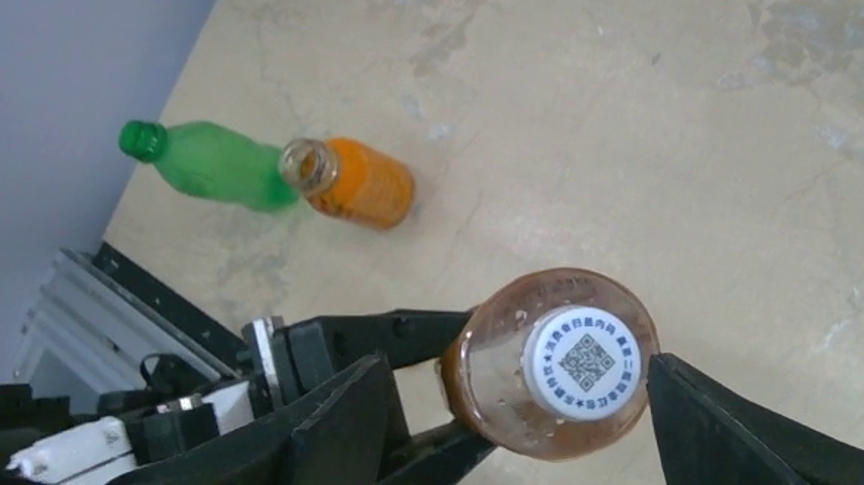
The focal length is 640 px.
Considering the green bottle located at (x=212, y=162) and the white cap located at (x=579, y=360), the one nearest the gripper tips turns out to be the white cap.
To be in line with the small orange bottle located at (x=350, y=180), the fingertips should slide 5 inches to the left.
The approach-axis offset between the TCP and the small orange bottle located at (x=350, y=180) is 11 inches.
